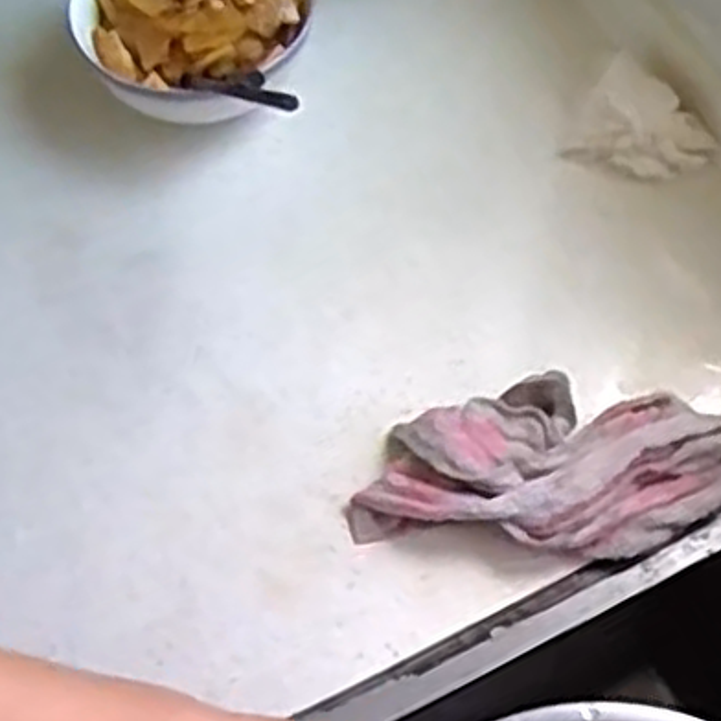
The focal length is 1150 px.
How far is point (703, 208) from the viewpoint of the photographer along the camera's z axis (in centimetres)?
71.0

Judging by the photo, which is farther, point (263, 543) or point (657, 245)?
point (657, 245)

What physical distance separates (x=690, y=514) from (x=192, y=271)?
31.6cm

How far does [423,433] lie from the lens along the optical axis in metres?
0.601

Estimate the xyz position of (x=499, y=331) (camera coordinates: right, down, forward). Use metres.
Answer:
(0.081, -0.017, 0.676)

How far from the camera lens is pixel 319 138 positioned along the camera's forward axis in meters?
0.709

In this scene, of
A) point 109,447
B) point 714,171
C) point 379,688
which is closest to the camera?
point 379,688

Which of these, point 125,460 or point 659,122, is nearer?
point 125,460

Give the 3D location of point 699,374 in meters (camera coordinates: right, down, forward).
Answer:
(0.197, 0.008, 0.677)

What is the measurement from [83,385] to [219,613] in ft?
0.508

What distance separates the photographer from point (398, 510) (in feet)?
1.971

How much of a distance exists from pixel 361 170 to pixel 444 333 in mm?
120

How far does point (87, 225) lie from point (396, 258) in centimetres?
20.3

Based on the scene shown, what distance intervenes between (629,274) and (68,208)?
1.181 ft

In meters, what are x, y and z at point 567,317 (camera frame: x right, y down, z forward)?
(0.124, -0.026, 0.697)

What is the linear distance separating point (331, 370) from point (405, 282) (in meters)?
0.071

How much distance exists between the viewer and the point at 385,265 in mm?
690

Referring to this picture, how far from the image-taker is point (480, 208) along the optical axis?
713 mm

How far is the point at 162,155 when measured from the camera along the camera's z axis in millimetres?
743

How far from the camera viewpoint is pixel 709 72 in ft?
2.274

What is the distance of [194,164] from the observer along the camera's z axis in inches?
28.75

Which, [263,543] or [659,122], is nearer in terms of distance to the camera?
[263,543]

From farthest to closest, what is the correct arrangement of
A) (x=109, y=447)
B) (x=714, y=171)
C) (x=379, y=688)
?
(x=714, y=171)
(x=109, y=447)
(x=379, y=688)
